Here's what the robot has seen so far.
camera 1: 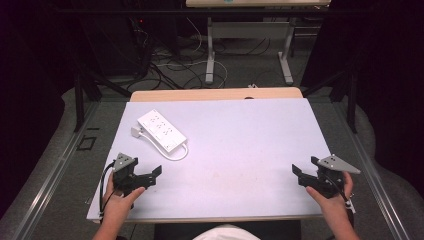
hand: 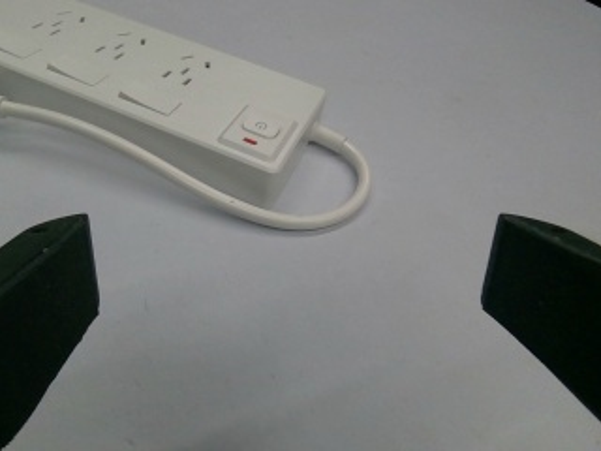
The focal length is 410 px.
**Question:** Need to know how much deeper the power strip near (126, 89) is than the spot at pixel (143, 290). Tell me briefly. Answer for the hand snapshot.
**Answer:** Depth difference is 39mm.

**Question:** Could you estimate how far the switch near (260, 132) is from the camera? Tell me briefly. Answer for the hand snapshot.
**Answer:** Roughly 195mm from the viewpoint.

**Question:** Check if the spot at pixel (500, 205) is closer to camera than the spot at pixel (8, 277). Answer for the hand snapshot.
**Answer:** no

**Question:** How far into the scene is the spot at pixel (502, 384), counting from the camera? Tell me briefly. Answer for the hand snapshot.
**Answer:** It's about 167mm away.

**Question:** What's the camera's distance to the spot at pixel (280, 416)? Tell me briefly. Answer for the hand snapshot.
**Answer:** 139mm, roughly.

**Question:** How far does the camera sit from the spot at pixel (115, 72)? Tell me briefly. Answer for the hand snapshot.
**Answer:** It's 207mm away.

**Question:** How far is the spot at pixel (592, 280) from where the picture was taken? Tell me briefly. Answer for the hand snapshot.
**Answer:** 75mm from the camera.

